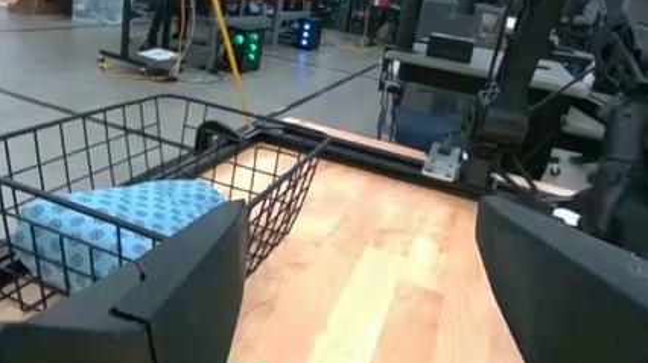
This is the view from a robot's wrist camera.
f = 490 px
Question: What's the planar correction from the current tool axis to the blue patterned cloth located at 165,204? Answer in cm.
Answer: 15.0 centimeters left / 16.0 centimeters down

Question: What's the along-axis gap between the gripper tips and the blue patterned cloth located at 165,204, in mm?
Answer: approximately 296 millimeters

